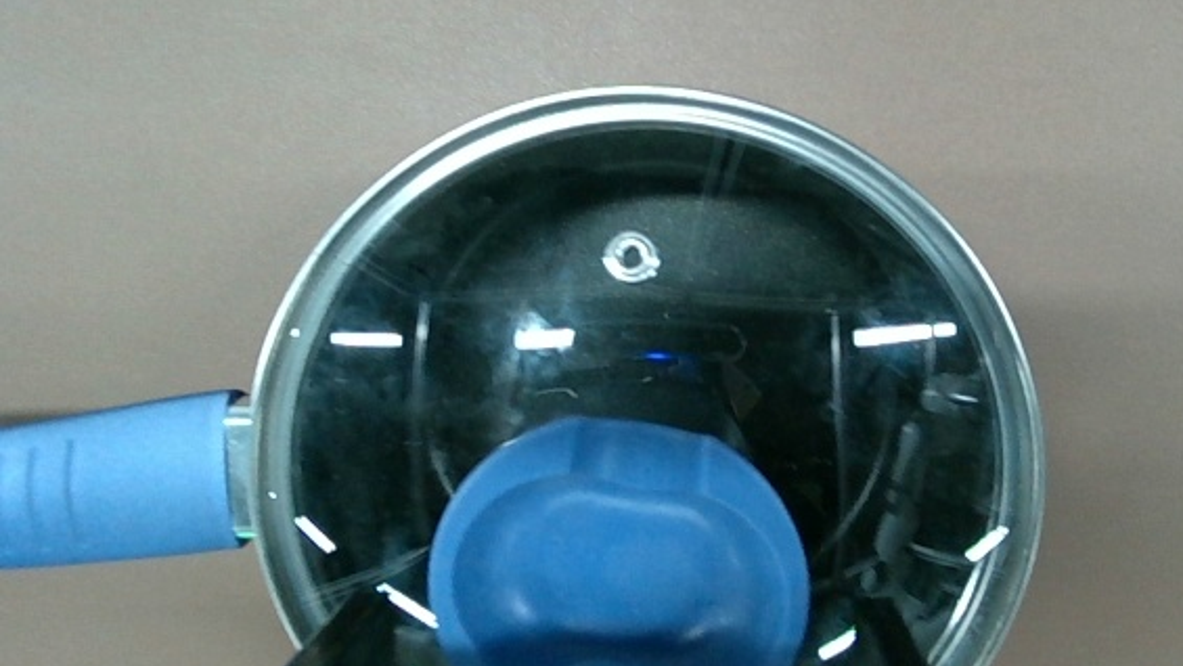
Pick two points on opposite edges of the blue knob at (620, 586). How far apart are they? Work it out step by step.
Actual size: about 6.3 cm
Opposite edges: (429, 561), (805, 611)
Size in pixels = sqrt((805 - 429)^2 + (611 - 561)^2) = 379 px
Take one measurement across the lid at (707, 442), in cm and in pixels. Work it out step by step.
Actual size: about 16.2 cm
Opposite edges: (258, 442), (1039, 442)
Size in pixels = 1039 - 258 = 781 px
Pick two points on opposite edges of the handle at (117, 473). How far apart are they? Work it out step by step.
Actual size: about 3.6 cm
Opposite edges: (112, 410), (126, 558)
Size in pixels = sqrt((126 - 112)^2 + (558 - 410)^2) = 149 px
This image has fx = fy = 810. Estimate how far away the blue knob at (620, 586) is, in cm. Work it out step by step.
Depth = focal length * actual size / size in pixels = 810 * 6.3 / 379 = 13.5 cm
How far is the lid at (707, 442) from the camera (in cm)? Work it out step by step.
Depth = focal length * actual size / size in pixels = 810 * 16.2 / 781 = 16.8 cm
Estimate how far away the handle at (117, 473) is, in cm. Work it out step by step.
Depth = focal length * actual size / size in pixels = 810 * 3.6 / 149 = 19.6 cm
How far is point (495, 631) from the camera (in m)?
0.132
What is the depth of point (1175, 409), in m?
0.263
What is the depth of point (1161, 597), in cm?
27.3
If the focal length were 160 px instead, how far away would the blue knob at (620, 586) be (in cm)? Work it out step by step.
Depth = focal length * actual size / size in pixels = 160 * 6.3 / 379 = 2.7 cm
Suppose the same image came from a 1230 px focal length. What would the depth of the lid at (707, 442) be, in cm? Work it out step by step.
Depth = focal length * actual size / size in pixels = 1230 * 16.2 / 781 = 25.5 cm
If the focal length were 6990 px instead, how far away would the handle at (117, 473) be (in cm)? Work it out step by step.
Depth = focal length * actual size / size in pixels = 6990 * 3.6 / 149 = 168.9 cm
